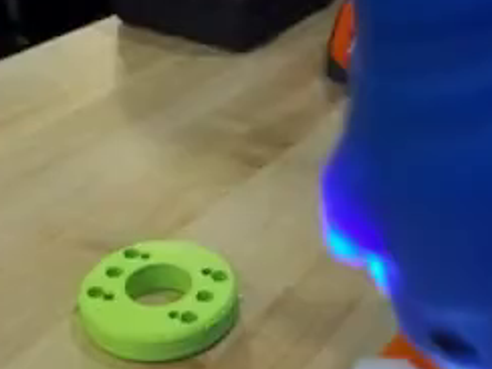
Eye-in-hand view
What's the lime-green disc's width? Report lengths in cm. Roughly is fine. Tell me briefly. To fit around the lime-green disc, the fingers should spread 9 cm.
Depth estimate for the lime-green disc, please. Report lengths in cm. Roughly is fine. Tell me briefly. Looking through the camera, the lime-green disc is about 44 cm away.
